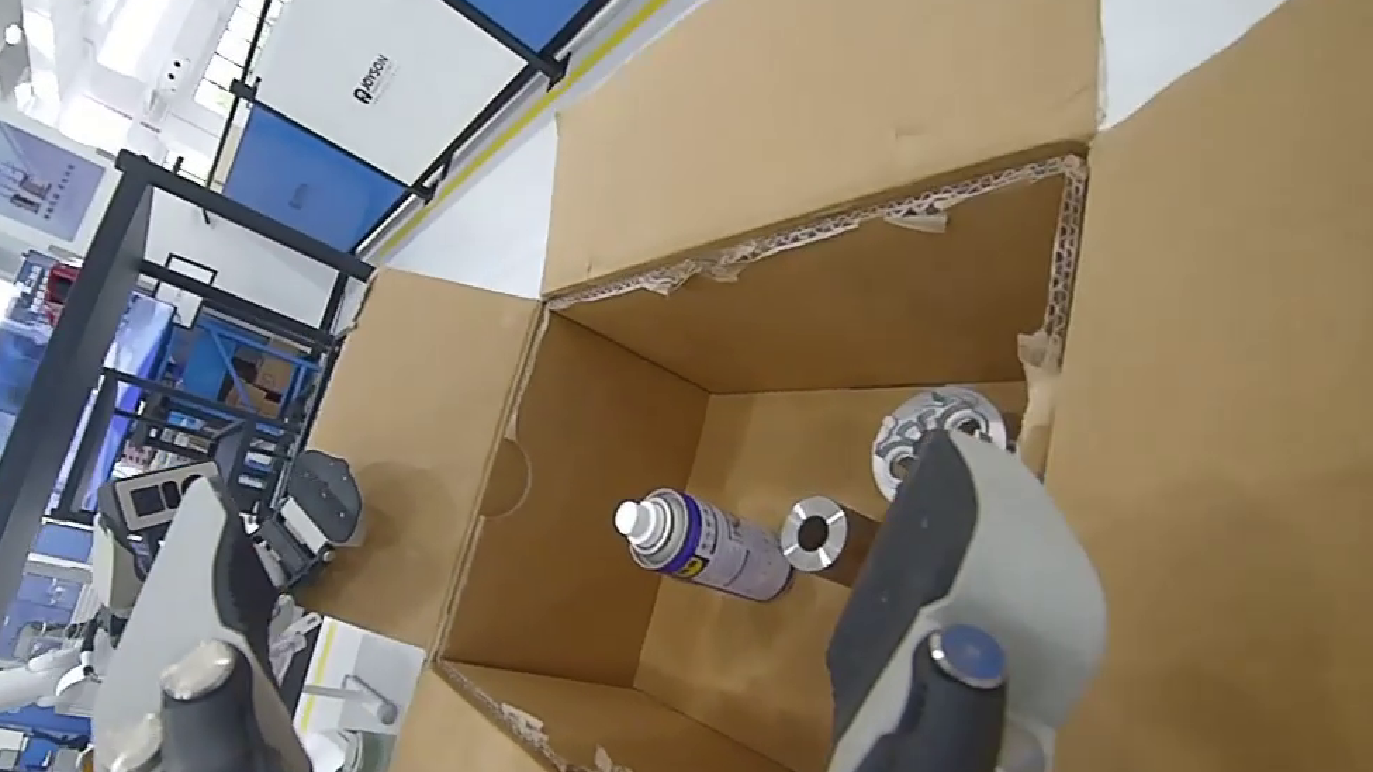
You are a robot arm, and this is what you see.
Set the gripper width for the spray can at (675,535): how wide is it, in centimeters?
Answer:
3.9 centimeters
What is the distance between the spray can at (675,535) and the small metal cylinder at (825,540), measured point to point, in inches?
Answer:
2.9 inches
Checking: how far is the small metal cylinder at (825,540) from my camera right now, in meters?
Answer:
0.341 meters
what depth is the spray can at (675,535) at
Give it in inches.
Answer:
13.5 inches
